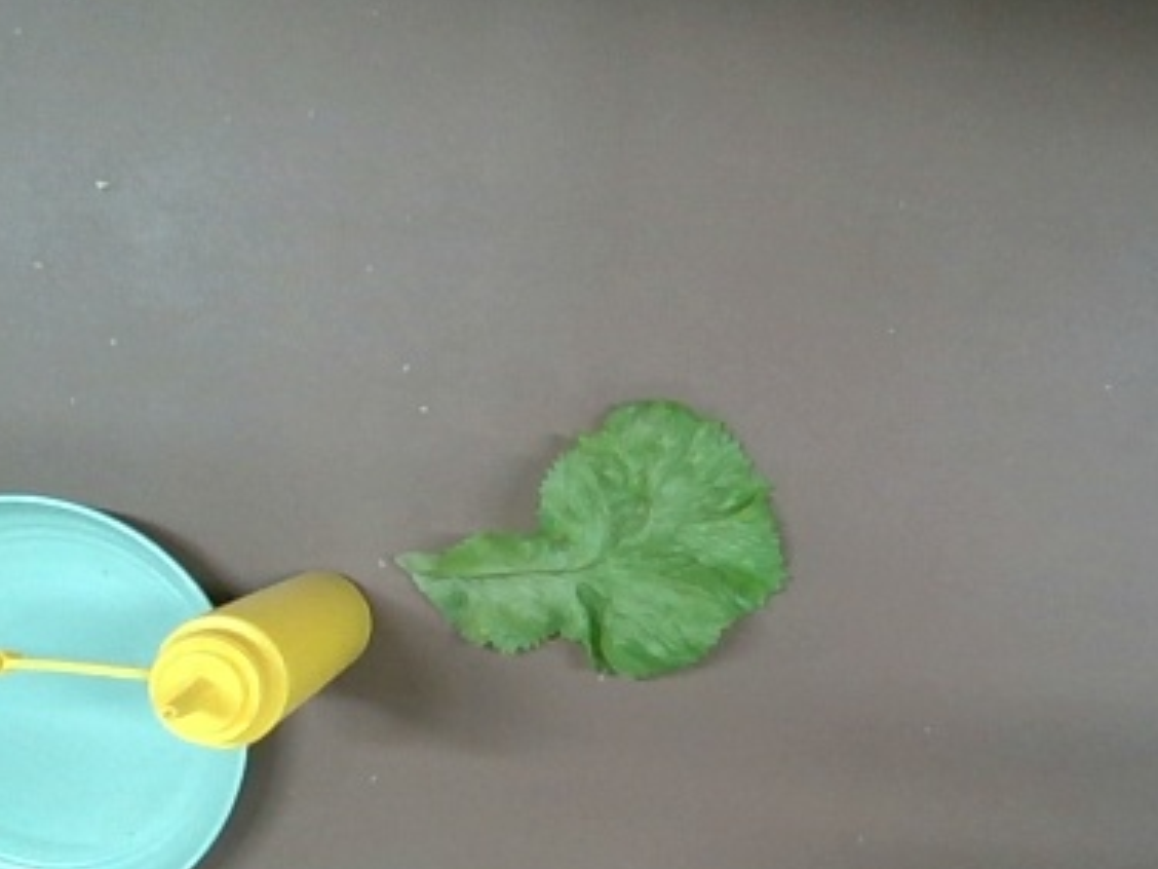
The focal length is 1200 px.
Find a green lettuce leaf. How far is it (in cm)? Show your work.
Location: (654, 546)
Edge pixels: (494, 646), (753, 469)
Apparent span = sqrt((753 - 494)^2 + (646 - 469)^2) = 314 px
Physical span: about 14.5 cm
Depth = focal length * physical span / apparent span = 1200 * 14.5 / 314 = 55.4 cm
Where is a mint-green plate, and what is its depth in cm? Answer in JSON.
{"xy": [23, 799], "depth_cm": 55.6}
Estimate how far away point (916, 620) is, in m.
0.56
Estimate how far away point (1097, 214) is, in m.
0.54
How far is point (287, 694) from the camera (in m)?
0.44
